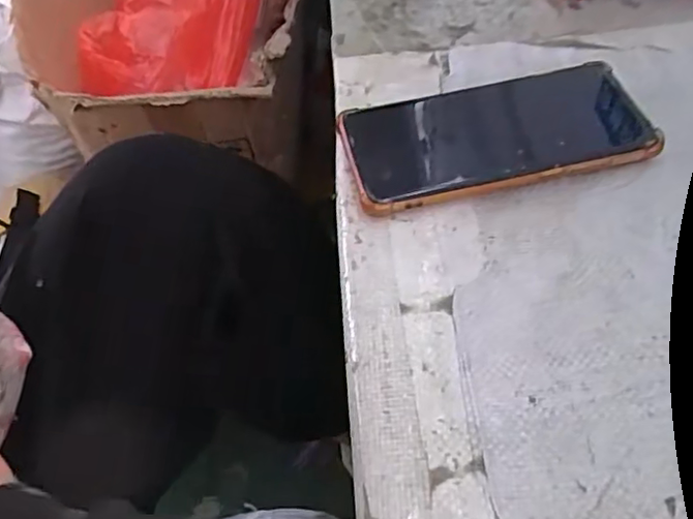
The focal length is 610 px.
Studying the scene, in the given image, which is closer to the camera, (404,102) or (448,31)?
(404,102)

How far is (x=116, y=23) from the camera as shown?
1.937 ft

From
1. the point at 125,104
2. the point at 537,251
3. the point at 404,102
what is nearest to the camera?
the point at 537,251

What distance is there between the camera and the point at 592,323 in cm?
27.8

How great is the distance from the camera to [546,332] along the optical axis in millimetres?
277

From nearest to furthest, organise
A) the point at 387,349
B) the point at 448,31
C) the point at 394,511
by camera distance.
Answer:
the point at 394,511
the point at 387,349
the point at 448,31

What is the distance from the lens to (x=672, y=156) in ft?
1.10

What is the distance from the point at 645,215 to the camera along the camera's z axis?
12.20 inches

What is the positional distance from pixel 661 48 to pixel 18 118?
713mm

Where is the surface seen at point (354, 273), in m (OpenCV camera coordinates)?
(0.004, 0.007, 0.301)

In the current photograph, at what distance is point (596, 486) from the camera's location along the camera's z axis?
0.786 feet

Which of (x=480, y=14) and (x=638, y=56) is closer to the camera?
(x=638, y=56)

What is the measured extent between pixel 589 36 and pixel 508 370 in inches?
9.67

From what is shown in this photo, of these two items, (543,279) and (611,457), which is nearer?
(611,457)

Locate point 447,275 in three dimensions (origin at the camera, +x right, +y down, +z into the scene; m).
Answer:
(0.049, 0.008, 0.295)

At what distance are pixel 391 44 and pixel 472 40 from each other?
5.4 centimetres

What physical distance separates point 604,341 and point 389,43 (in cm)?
24.2

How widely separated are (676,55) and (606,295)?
190 millimetres

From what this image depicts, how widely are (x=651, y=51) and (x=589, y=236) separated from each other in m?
0.16

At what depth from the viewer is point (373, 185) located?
0.32 meters

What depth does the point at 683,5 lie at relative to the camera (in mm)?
404

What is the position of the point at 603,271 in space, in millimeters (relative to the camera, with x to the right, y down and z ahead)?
(124, 6, 293)

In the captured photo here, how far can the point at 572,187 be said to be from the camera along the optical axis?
12.64 inches
